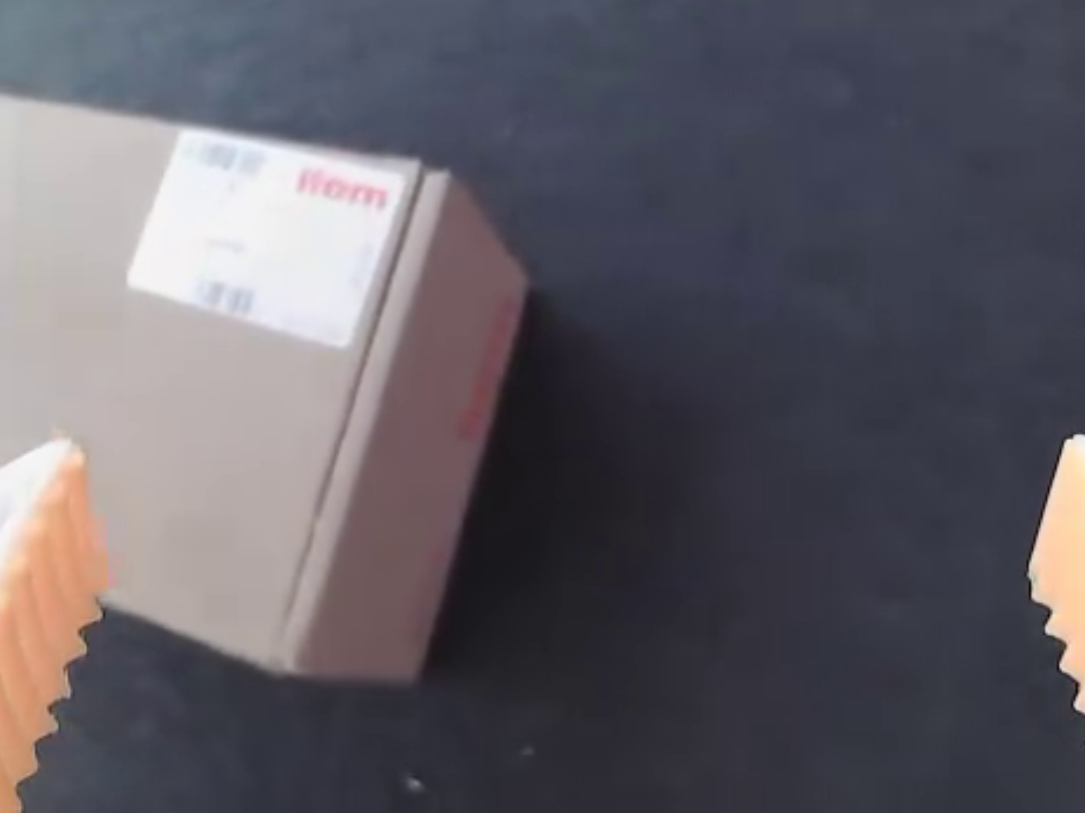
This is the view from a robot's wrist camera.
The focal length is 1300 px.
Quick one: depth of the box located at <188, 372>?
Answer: 308 millimetres from the camera.
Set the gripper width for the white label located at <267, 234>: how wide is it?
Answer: I'd put it at 47 millimetres.
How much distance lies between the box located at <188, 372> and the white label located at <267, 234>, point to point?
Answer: Somewhere around 40 millimetres.
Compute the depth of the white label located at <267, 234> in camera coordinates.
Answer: It's 315 millimetres away.
